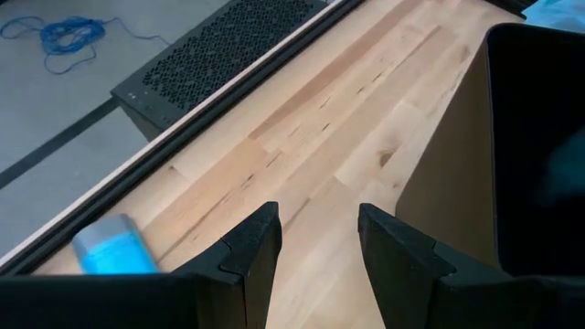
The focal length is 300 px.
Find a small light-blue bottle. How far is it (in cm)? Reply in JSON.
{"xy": [114, 249], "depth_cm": 33.3}
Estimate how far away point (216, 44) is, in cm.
78.9
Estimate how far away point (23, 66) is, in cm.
153.2
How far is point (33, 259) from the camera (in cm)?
33.5
